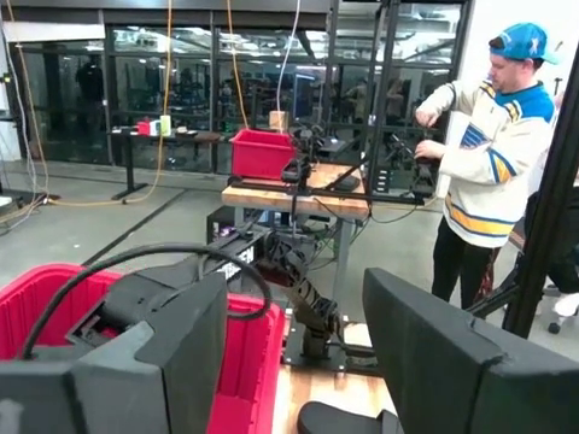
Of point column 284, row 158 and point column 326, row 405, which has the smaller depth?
point column 326, row 405
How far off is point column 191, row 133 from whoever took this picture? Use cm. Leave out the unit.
418
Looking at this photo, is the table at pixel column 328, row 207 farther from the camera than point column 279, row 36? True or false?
False.
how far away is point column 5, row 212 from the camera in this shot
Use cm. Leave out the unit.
343
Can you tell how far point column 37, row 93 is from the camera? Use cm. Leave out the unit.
487
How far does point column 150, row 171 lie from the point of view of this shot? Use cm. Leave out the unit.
499
